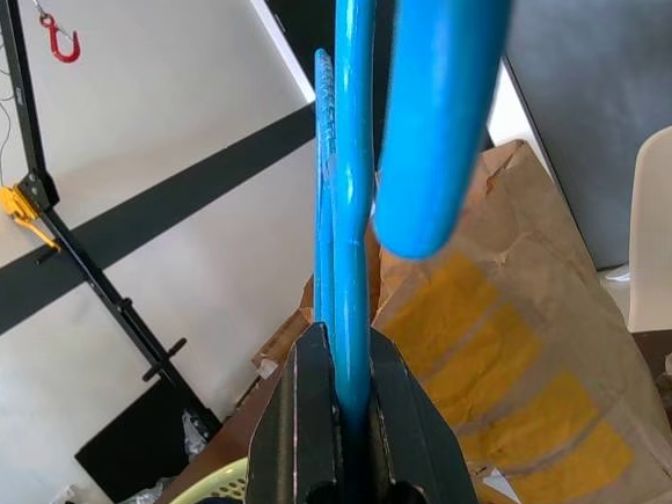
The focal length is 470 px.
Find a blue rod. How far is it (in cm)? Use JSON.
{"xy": [448, 41], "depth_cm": 4.8}
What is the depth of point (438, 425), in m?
0.07
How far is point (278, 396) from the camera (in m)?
0.08
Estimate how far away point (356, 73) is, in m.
0.08
